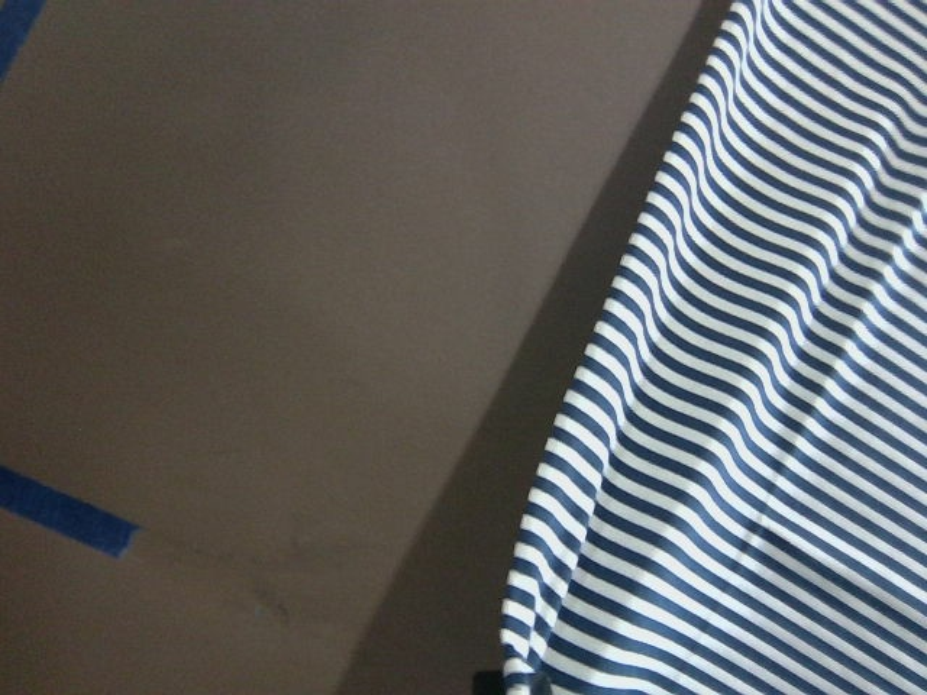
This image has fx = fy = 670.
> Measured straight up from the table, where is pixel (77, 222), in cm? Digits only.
0.0
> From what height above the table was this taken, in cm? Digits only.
18.5
